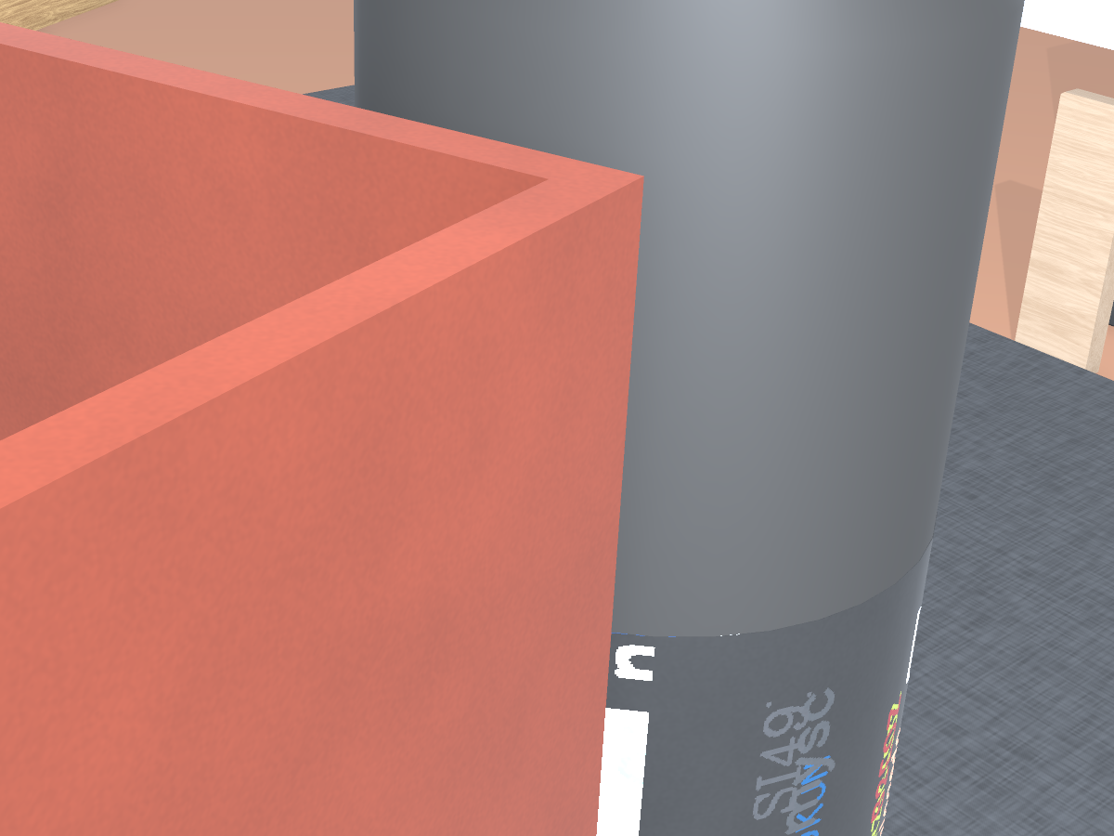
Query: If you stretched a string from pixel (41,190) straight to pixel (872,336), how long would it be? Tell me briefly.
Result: Roughly 11.1 cm.
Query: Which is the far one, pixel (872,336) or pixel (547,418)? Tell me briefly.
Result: I'd go with pixel (872,336).
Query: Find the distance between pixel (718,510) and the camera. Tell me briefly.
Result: It's roughly 20.8 cm from the lens.
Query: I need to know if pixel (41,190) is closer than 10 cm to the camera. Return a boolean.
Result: false
